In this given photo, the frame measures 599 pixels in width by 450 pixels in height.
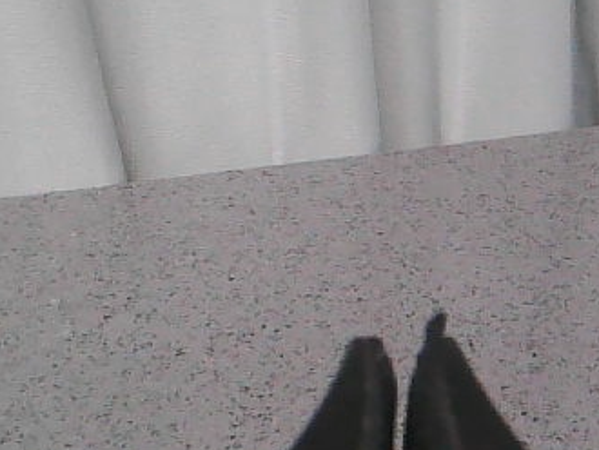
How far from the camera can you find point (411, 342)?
415mm

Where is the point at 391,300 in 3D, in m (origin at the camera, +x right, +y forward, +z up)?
(0.045, 0.441, -0.037)

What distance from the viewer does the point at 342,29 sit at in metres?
0.512

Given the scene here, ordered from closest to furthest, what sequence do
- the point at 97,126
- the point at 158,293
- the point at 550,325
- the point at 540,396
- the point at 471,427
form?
the point at 471,427, the point at 540,396, the point at 550,325, the point at 158,293, the point at 97,126

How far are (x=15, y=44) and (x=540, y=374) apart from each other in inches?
12.74

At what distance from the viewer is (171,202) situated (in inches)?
20.91

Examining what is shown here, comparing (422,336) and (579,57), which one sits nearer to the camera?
(422,336)

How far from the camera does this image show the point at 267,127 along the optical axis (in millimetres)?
553

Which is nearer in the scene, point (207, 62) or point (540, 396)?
point (540, 396)

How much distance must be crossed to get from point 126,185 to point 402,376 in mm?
233

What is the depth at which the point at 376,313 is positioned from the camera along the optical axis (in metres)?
0.434

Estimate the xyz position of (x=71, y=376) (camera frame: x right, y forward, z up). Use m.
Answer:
(-0.099, 0.416, -0.066)

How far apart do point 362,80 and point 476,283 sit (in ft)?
0.515

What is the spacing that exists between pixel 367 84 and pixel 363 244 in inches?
4.42

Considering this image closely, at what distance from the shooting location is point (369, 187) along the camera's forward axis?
0.530m

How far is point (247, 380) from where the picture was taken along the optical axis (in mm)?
404

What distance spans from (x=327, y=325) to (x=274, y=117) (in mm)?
162

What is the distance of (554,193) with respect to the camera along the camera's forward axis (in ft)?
1.672

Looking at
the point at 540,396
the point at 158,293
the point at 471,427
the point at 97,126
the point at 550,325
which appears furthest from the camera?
the point at 97,126

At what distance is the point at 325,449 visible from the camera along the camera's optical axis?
0.275 feet

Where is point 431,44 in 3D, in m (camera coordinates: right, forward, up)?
(0.082, 0.548, 0.113)

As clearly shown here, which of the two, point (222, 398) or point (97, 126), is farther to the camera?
point (97, 126)

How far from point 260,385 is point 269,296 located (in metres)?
0.061
